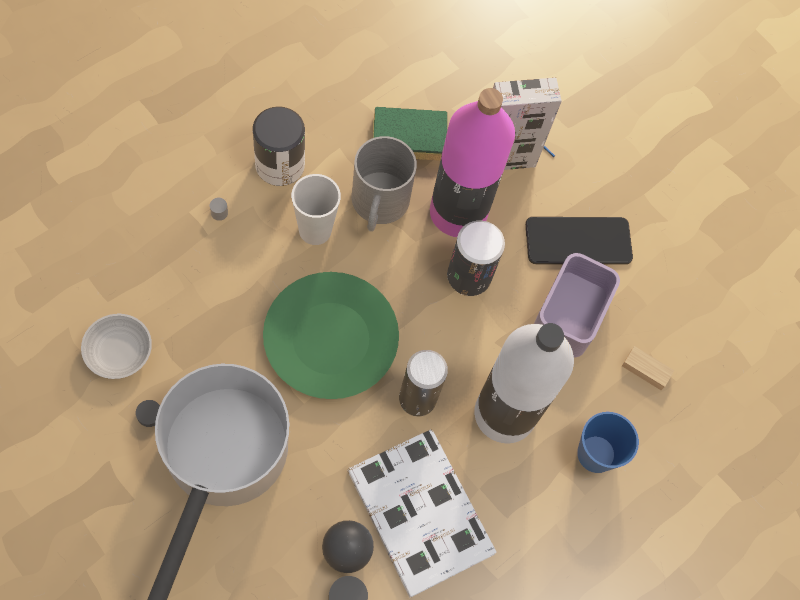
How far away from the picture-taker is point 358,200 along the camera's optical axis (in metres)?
1.62

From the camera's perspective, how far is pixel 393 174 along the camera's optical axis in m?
1.68

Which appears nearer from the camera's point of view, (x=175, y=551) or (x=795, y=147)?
(x=175, y=551)

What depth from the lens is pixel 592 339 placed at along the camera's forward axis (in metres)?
1.55

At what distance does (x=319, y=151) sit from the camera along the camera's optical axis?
5.566 ft

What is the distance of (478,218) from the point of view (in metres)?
1.61

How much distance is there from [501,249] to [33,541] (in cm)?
72.6

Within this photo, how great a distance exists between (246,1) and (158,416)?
0.73 meters

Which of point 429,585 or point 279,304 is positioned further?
point 279,304

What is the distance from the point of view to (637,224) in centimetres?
169.3

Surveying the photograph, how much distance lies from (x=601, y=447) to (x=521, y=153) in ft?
1.48

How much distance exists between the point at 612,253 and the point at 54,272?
31.94 inches

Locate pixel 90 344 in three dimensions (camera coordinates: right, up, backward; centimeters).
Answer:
(-42.6, -6.1, -153.8)

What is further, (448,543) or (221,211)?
(221,211)

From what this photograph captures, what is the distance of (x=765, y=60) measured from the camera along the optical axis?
1.83m

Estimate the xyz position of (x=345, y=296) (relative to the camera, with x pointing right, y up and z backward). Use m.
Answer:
(-0.078, 0.005, -1.600)

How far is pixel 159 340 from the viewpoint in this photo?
5.124 feet

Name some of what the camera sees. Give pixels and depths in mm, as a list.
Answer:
- can (279,145): 1569 mm
- bowl (116,346): 1549 mm
